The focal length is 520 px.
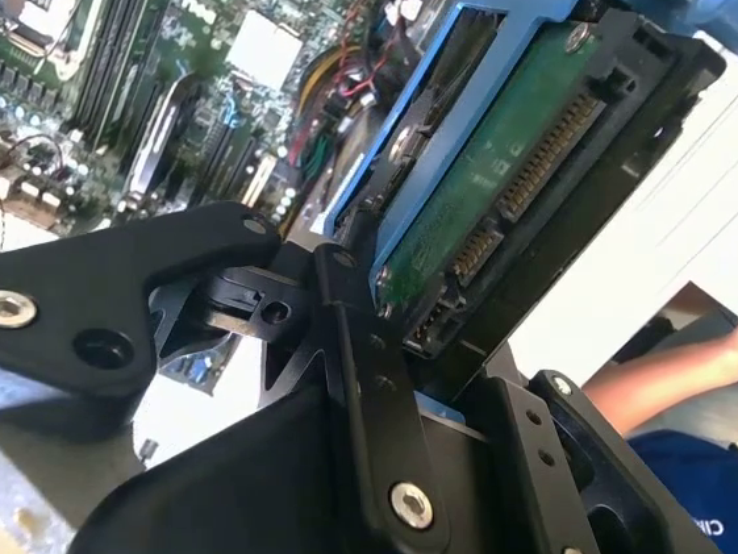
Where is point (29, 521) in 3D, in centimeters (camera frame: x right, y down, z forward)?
(-4.0, 2.9, 6.2)

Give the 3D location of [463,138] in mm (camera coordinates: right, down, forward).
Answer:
(22, -31, 117)

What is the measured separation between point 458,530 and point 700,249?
535mm

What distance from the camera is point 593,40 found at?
0.090 meters

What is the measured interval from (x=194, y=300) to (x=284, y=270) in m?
0.020

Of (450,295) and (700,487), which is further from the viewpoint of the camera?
(700,487)

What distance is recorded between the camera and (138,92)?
417 millimetres

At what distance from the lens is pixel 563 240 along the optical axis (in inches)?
3.82

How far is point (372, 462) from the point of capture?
6.9 centimetres

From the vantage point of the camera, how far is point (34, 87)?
1.365 ft

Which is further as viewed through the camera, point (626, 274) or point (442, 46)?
point (626, 274)

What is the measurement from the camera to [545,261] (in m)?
0.099

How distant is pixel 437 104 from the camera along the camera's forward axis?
145 millimetres

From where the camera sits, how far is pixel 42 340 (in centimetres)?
6.6

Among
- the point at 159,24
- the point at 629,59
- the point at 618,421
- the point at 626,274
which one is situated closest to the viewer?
the point at 629,59

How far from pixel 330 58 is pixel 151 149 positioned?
142mm

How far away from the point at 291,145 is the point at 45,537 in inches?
12.93

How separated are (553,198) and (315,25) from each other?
353 millimetres

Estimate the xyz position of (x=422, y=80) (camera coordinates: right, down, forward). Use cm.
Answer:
(1.8, -6.5, 17.2)

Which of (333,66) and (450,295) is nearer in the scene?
(450,295)

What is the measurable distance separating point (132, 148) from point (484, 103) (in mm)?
396

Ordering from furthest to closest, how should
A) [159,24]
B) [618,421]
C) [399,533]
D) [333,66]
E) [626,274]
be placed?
[618,421], [626,274], [159,24], [333,66], [399,533]

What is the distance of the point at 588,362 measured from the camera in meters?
0.581
